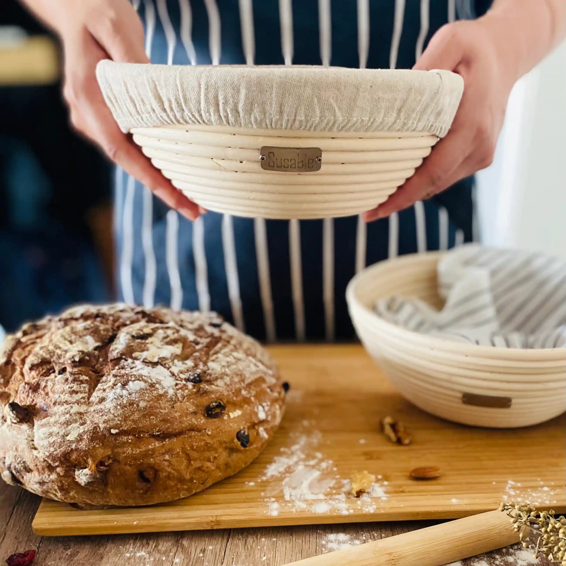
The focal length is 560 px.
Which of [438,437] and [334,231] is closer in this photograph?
[438,437]

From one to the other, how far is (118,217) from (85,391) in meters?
0.51

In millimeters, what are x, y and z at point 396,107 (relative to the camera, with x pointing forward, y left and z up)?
(489, -98, 152)

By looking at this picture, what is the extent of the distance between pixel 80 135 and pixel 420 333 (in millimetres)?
1436

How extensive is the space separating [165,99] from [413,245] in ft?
2.07

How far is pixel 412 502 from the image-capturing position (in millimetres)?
607

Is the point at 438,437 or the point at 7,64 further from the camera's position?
the point at 7,64

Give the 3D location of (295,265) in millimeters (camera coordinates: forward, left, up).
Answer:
(991, -23, 31)

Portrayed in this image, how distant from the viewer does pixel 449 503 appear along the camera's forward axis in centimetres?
61

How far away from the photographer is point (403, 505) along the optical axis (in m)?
0.60

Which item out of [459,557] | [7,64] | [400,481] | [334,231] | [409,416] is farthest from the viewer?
[7,64]

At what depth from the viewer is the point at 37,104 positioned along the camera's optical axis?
1771 mm

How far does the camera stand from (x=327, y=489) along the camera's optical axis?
0.63m

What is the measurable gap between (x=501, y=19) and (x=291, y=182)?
0.33 m

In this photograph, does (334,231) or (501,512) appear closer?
(501,512)

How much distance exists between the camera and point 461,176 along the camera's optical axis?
664 millimetres

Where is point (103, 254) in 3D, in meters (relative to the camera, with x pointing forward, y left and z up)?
(2.01, 0.64, 0.10)

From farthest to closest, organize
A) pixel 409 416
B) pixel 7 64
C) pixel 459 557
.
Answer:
pixel 7 64
pixel 409 416
pixel 459 557

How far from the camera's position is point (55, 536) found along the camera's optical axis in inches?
22.9

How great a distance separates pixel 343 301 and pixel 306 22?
0.47m

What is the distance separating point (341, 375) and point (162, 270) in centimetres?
37

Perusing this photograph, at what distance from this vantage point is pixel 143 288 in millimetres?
1033

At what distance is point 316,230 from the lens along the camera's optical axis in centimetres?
97
